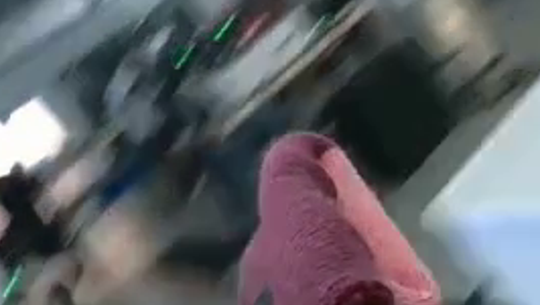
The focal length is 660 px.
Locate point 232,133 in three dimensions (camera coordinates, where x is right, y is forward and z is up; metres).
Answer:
(-0.233, 4.032, 0.113)

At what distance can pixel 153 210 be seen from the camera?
13.822 ft

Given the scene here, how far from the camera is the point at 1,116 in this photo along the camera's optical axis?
13.457 feet

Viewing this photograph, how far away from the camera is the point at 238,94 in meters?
4.064

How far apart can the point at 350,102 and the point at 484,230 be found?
10.897 feet

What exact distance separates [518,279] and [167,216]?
3.893 metres

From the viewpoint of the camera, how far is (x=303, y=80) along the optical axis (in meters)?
4.185

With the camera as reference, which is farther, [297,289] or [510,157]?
[510,157]

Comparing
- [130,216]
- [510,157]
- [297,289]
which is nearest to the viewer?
[297,289]

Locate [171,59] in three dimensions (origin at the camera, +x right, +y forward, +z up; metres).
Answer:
(-0.667, 4.467, 0.616)

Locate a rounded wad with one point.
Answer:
(313, 212)

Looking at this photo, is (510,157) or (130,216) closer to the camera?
(510,157)

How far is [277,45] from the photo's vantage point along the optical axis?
4.170m

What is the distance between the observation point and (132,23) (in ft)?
14.585

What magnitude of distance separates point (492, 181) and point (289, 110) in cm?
366.4

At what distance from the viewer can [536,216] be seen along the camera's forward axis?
0.384 meters

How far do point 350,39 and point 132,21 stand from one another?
1.447 meters

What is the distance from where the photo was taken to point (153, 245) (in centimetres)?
416.2
